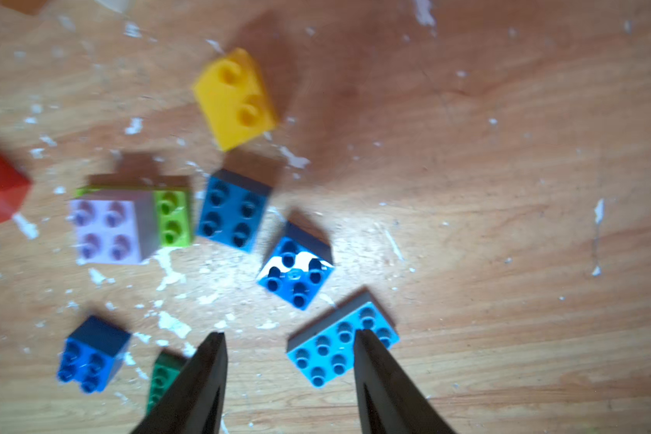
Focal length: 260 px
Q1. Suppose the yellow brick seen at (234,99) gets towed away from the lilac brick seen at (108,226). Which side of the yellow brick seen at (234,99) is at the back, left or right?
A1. Left

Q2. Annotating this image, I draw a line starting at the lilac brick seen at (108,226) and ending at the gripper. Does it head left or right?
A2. Right

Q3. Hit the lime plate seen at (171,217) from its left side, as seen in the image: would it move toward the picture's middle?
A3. Yes

